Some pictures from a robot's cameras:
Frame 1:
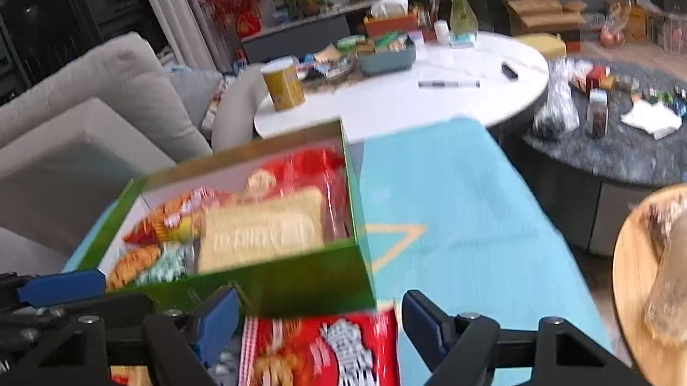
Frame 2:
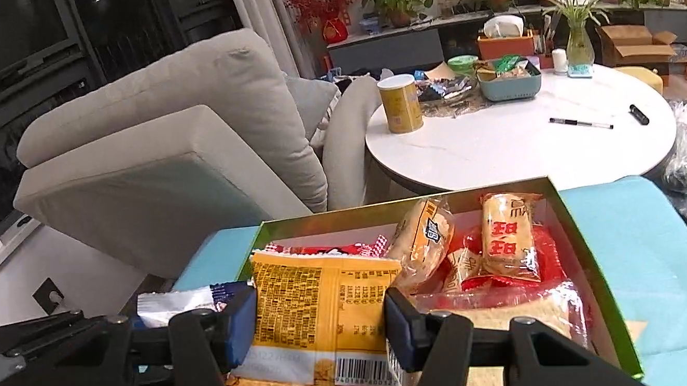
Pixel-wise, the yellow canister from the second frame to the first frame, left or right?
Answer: Left.
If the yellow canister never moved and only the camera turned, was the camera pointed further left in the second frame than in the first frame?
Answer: Yes.
